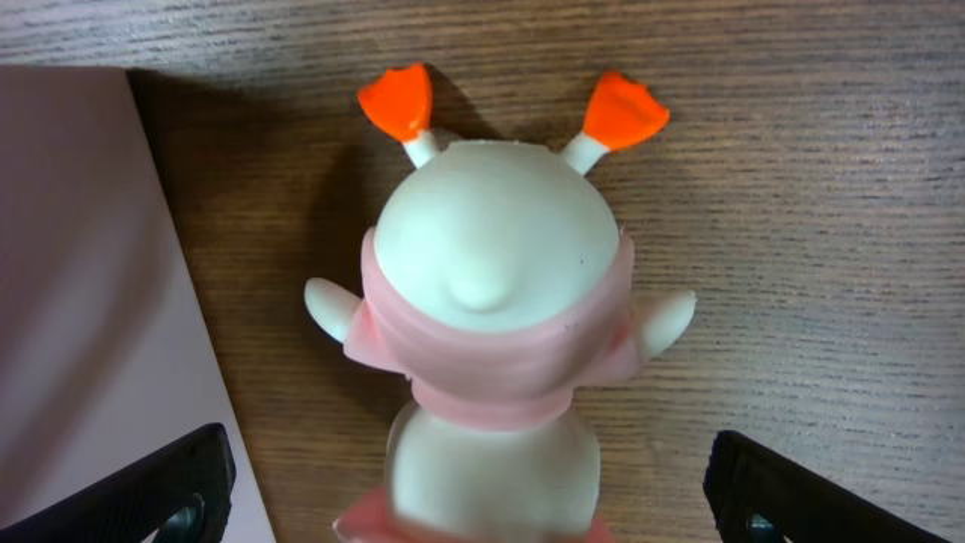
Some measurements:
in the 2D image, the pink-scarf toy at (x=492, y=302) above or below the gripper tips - above
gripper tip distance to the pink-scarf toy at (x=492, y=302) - 35 millimeters
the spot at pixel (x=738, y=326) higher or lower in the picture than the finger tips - higher
